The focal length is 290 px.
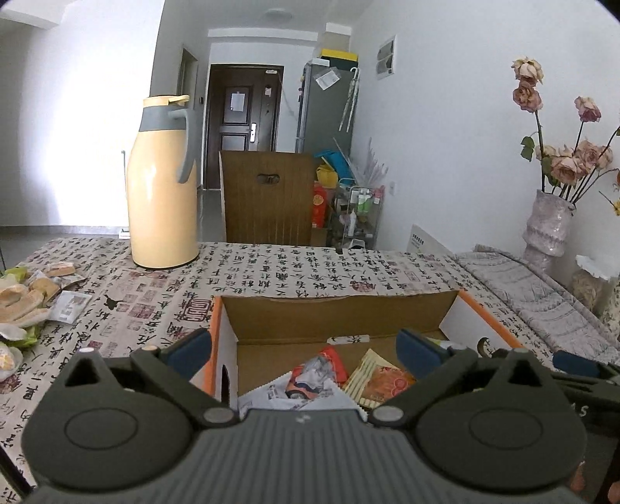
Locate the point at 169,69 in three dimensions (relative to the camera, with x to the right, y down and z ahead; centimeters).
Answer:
(-140.6, -196.5, 228.4)

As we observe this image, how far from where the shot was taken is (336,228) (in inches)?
84.39

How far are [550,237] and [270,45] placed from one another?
4.67 meters

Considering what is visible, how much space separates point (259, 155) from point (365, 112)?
1.76 m

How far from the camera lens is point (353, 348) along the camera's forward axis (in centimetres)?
34.7

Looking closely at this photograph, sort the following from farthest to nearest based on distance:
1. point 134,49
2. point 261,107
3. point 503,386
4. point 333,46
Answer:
point 261,107, point 333,46, point 134,49, point 503,386

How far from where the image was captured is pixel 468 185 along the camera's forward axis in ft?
3.50

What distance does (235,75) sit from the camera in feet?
12.55

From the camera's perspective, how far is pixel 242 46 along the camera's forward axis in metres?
3.57

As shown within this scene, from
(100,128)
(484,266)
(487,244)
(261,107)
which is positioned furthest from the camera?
(261,107)

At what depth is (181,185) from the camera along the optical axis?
45.0 cm

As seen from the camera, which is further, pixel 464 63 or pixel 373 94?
pixel 373 94

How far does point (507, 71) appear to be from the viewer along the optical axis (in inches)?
28.18

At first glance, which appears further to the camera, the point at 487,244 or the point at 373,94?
the point at 373,94

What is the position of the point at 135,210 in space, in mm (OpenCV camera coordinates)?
(-296, -85, 440)

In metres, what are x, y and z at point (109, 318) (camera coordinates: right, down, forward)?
(-0.274, 0.082, 0.334)

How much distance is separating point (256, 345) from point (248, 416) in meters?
0.29

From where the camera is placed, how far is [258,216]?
1.13 m

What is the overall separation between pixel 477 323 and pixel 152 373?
37.3cm

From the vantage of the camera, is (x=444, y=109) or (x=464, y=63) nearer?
(x=464, y=63)

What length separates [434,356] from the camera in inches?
3.84

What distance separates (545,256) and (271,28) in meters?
4.55

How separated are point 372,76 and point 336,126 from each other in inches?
28.14
